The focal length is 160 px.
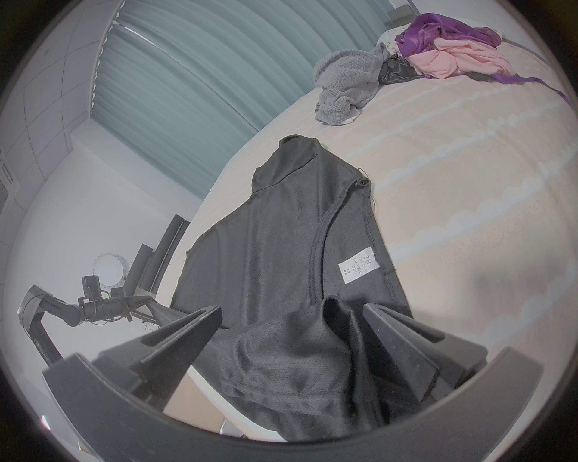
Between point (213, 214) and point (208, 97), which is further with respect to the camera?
point (208, 97)

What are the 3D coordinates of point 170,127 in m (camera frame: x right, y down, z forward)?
(-1.423, -1.245, 1.390)

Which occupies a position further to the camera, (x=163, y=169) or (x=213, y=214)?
(x=163, y=169)

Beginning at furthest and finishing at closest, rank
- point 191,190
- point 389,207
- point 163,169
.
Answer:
point 191,190 → point 163,169 → point 389,207

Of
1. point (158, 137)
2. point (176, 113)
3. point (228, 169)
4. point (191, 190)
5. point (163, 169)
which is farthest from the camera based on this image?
point (191, 190)

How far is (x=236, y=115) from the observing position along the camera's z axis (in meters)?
1.30

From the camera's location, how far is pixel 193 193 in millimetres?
2382

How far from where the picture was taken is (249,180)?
45.5cm

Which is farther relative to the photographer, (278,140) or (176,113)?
(176,113)

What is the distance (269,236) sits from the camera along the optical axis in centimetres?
21.9

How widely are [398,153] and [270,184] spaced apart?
22.5 centimetres

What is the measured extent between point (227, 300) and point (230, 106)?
5.716ft

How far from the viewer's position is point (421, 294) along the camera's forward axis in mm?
79

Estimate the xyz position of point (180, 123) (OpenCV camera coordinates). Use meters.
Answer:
(-1.259, -1.245, 1.362)

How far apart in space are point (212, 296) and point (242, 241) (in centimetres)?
11.1

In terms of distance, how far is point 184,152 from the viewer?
170.5cm

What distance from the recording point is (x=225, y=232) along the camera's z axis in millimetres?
346

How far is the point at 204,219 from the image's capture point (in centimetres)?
63.2

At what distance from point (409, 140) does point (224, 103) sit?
5.723ft

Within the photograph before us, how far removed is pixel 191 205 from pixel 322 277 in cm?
277.2

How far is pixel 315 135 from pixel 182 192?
2669 mm

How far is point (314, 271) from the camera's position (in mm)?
141

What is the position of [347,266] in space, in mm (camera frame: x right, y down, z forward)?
(51, 30, 127)
